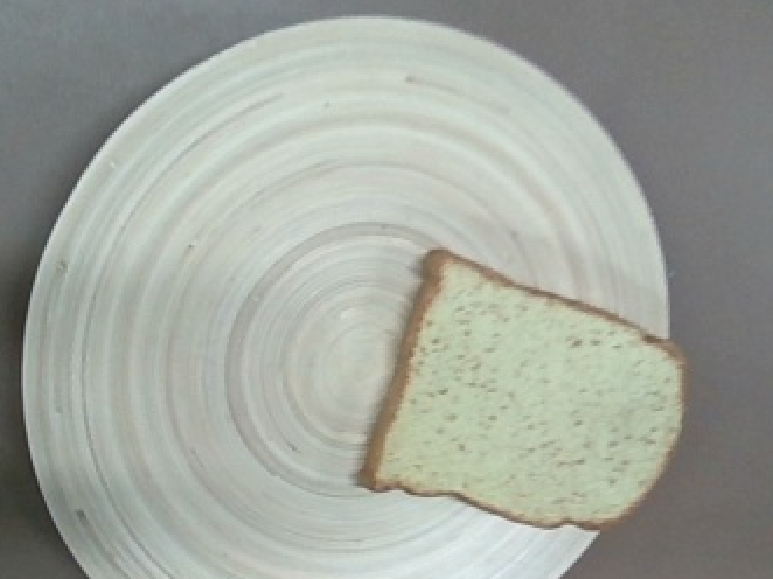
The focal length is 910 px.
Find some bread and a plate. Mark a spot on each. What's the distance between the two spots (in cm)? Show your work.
Bread: at (531, 407), depth ≈ 42.7 cm
Plate: at (241, 239), depth ≈ 38.1 cm
Difference in the image plane ≈ 14.6 cm
Depth difference = 42.7 - 38.1 = 4.6 cm
Distance = √(difference in the image plane² + depth difference²) = √(14.6² + 4.6²) = 15.3 cm
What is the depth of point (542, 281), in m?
0.436
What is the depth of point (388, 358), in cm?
43.0
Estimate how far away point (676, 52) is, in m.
0.443
